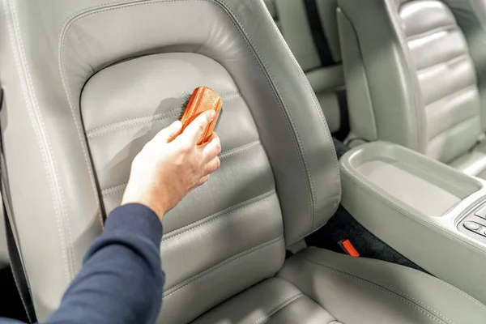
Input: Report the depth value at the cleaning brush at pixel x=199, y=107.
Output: It's roughly 42.8 in from the lens.
